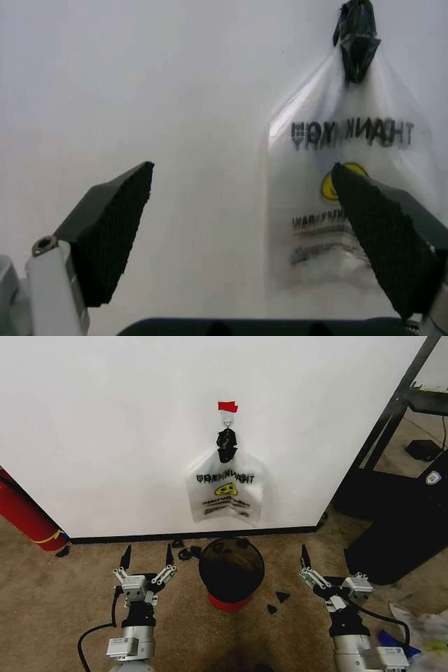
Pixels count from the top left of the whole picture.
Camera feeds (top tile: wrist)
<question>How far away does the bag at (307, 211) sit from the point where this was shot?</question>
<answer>Roughly 46.2 cm from the viewpoint.</answer>
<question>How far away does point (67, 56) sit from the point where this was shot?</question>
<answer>Roughly 43.0 cm from the viewpoint.</answer>
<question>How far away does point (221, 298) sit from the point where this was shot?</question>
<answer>Roughly 53.9 cm from the viewpoint.</answer>
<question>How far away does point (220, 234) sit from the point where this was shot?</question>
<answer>Roughly 50.4 cm from the viewpoint.</answer>
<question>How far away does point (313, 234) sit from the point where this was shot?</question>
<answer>Roughly 48.2 cm from the viewpoint.</answer>
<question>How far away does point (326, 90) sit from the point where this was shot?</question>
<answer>Roughly 41.4 cm from the viewpoint.</answer>
